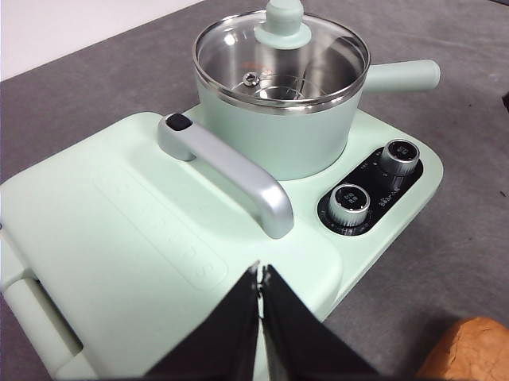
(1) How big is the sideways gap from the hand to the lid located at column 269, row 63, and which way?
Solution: Estimate: 0.7 centimeters to the right.
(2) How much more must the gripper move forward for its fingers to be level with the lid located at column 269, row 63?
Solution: Approximately 23.5 centimeters.
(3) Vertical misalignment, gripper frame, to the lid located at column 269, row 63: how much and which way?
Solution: Nudge it 6.5 centimeters up.
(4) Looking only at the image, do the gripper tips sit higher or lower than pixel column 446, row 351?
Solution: The gripper tips are higher in the image.
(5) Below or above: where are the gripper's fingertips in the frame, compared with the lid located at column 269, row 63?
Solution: The gripper's fingertips appear below the lid located at column 269, row 63 in the frame.
